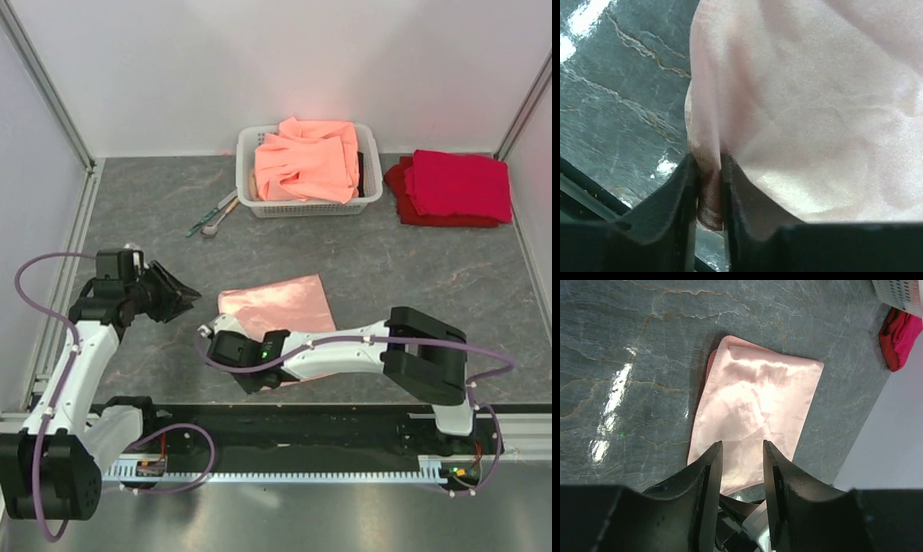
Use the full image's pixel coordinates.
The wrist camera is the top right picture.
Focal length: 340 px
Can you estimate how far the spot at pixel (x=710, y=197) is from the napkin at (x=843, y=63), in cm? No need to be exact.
7 cm
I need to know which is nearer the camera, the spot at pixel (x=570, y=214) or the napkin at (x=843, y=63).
the napkin at (x=843, y=63)
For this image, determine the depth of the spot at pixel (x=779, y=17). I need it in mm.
125 mm
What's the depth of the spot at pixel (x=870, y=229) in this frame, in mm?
36 mm
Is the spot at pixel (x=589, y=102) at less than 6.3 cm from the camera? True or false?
false
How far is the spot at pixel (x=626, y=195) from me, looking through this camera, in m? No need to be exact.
0.16 m
